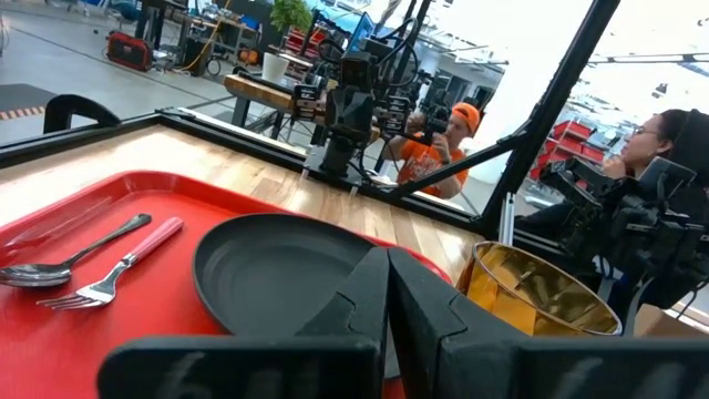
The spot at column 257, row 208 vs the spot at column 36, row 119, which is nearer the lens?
the spot at column 257, row 208
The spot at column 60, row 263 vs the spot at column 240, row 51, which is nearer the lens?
the spot at column 60, row 263
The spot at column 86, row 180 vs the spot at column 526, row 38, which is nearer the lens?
the spot at column 86, row 180
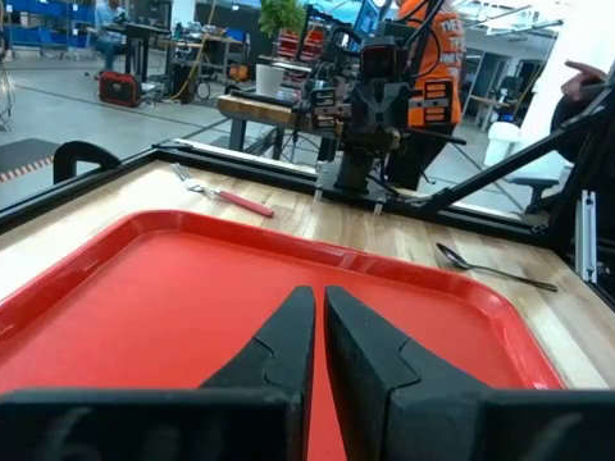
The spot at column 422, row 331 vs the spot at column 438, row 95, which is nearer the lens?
the spot at column 422, row 331
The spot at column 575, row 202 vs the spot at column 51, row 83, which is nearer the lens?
the spot at column 575, row 202
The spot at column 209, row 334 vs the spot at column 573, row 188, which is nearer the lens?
the spot at column 209, row 334
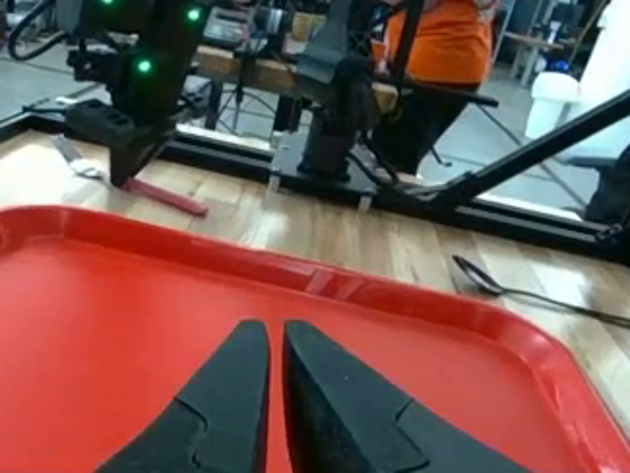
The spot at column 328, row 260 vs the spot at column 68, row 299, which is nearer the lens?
the spot at column 68, row 299
